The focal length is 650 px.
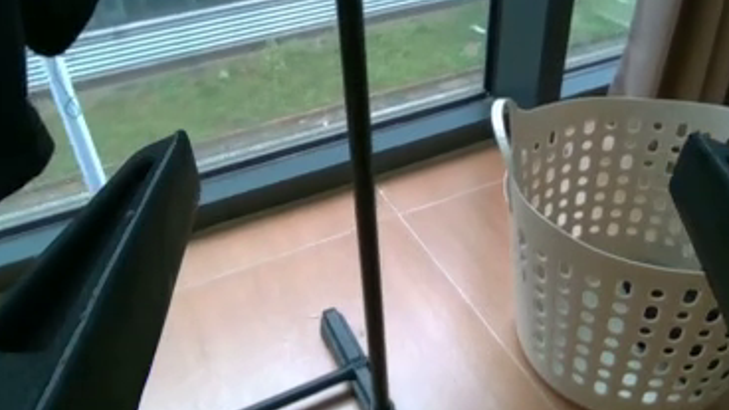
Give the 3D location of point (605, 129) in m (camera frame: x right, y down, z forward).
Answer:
(0.383, -0.120, 1.009)

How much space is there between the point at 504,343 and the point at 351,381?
261mm

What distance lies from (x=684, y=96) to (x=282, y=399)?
3.416 feet

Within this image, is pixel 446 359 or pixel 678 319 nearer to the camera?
pixel 678 319

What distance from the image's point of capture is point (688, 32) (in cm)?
127.5

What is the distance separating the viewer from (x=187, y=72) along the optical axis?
4.056ft

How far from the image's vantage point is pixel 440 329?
1.104m

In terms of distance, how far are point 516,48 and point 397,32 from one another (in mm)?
267

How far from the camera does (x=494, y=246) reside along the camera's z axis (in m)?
1.264

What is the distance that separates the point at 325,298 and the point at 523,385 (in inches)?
14.79

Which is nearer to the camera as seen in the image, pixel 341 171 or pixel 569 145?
pixel 569 145

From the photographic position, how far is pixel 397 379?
3.370ft

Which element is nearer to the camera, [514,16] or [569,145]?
[569,145]

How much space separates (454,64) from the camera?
1.523 metres

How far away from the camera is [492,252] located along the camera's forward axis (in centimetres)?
124.9

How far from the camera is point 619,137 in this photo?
1021 millimetres

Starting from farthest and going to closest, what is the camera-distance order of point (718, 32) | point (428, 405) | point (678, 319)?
point (718, 32)
point (428, 405)
point (678, 319)

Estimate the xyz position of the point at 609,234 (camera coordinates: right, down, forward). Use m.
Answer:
(0.418, 0.050, 1.089)

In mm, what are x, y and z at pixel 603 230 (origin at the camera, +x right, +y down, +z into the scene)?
(407, 43, 1086)

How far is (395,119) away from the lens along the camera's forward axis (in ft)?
4.926

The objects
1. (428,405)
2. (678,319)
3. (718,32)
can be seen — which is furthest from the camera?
(718,32)

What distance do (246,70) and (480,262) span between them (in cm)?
59.0

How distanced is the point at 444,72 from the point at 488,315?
648mm
